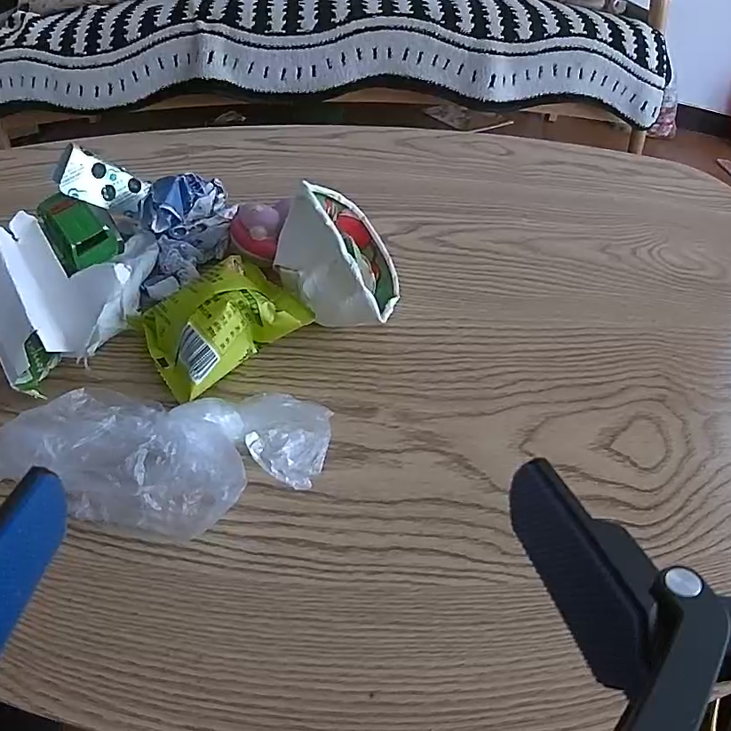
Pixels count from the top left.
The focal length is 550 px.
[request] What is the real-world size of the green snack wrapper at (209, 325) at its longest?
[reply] About 0.083 m
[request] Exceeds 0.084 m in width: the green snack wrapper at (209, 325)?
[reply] No
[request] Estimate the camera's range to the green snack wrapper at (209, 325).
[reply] About 0.291 m
